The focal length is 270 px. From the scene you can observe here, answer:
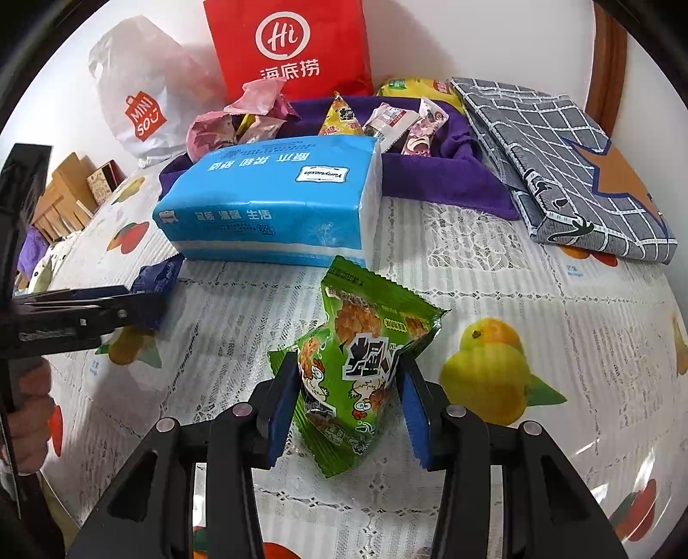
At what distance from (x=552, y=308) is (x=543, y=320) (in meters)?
0.01

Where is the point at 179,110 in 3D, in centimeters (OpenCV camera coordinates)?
(-28.0, -30.0, 29.2)

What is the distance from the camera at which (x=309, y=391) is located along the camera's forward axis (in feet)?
0.32

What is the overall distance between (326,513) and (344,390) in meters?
0.06

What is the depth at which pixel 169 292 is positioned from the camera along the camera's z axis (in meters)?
0.17

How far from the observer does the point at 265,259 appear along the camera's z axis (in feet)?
0.56

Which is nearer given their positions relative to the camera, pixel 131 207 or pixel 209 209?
pixel 209 209

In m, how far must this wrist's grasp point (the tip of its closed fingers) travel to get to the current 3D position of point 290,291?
0.06

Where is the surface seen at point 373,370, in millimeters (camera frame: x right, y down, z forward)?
(9, 29, 95)

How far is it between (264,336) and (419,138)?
214 mm

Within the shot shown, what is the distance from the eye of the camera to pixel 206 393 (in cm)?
12.5

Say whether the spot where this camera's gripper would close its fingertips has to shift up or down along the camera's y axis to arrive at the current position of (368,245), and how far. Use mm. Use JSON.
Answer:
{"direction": "up", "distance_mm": 64}

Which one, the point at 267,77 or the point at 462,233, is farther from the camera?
the point at 267,77

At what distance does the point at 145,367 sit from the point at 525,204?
0.31m

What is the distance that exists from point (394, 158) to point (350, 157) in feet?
0.19

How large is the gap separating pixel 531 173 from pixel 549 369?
0.15 m

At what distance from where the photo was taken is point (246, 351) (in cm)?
14.1

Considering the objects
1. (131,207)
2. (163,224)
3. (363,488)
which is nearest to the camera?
(363,488)

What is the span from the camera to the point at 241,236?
0.502 feet

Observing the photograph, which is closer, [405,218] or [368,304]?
[368,304]

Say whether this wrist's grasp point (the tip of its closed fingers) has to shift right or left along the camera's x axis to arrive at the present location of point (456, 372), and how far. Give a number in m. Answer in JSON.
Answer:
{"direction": "right", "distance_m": 0.053}

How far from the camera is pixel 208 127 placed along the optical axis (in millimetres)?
200

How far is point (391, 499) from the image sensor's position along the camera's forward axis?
0.09 m

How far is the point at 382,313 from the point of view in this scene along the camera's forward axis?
3.96 inches

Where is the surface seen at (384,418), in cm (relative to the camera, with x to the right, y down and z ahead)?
(1.6, 5.8, 11.2)

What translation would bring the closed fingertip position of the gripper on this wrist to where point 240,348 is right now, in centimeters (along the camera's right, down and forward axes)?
(-6.4, -0.4, 1.3)

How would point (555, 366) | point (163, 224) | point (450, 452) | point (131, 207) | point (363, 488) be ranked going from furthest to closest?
point (131, 207), point (163, 224), point (555, 366), point (363, 488), point (450, 452)
